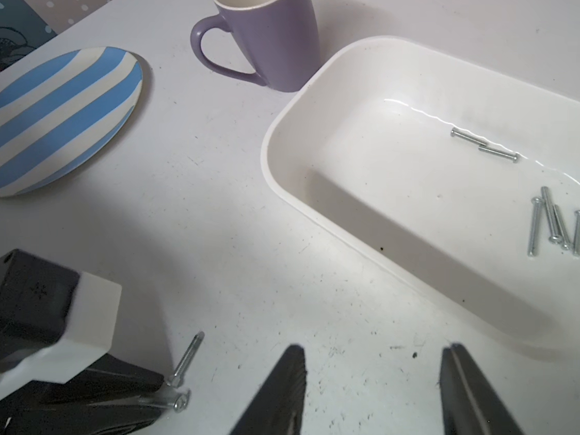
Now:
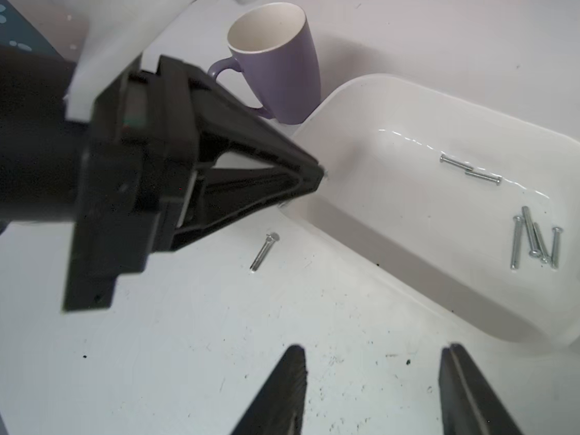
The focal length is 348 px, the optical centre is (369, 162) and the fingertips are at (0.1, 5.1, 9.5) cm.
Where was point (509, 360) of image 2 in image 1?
[526, 357]
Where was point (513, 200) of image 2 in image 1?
[531, 179]
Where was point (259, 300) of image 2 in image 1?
[253, 285]
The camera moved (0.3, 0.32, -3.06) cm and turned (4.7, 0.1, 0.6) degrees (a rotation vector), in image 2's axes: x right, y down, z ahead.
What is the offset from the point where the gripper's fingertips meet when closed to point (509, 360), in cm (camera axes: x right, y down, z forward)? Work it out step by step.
Same point in image 1: (526, 357)
Lens distortion: small
With the camera's turn undone = (526, 357) rotated by (-4.7, -0.1, -0.6) degrees = (536, 394)
Shift in y = 394 - 360 = 34 px
Pixels from centre = 394 - 162 = 232 px
Depth = (focal length * move down - pixels from centre * move ahead) / shift = (348 * 0.32 - 232 * (-3.06)) / 34 = (111.36 - (-709.92)) / 34 = 821.28 / 34 = 24.2 cm
Right of the camera ~ 9.7 cm
Down from the camera ~ 12.9 cm
Offset = (right, down, depth) - fingertips = (9.7, 12.9, 24.2) - (0.1, 5.1, 9.5) = (9.6, 7.8, 14.7) cm
Between the fingers? no
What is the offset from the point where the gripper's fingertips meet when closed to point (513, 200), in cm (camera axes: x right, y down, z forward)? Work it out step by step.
Same point in image 1: (531, 179)
Lens distortion: small
With the camera's turn undone = (531, 179) rotated by (-4.7, -0.1, -0.6) degrees = (532, 206)
Shift in x = 532 - 513 = 19 px
Pixels from centre = 532 - 369 = 163 px
Depth = (focal length * move right - pixels from centre * move ahead) / shift = (348 * 0.3 - 163 * (-3.06)) / 19 = (104.4 - (-498.78)) / 19 = 603.18 / 19 = 31.7 cm
Right of the camera ~ 13.1 cm
Down from the camera ~ 3.2 cm
Offset = (right, down, depth) - fingertips = (13.1, 3.2, 31.7) - (0.1, 5.1, 9.5) = (13.0, -1.9, 22.2) cm
Between the fingers? no
